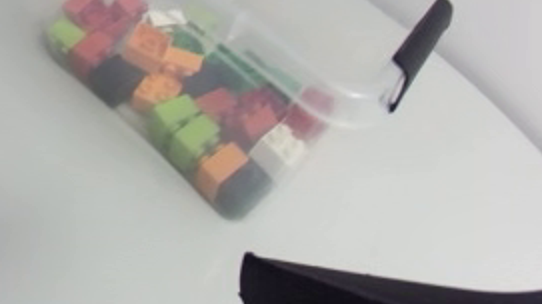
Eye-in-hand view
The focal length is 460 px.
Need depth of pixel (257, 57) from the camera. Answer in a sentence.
Along the camera's viewing axis, pixel (257, 57) is 196 millimetres out.

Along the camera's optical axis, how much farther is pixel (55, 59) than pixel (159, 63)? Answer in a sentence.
The depth of pixel (55, 59) exceeds that of pixel (159, 63) by 90 millimetres.

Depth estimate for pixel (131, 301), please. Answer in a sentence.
Measured from the camera, pixel (131, 301) is 279 millimetres away.

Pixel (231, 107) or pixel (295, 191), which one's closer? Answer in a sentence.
Of pixel (295, 191) and pixel (231, 107), the one in front from the camera's view is pixel (231, 107).

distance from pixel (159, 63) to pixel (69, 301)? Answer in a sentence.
The 3D distance between pixel (159, 63) and pixel (69, 301) comes to 165 millimetres.

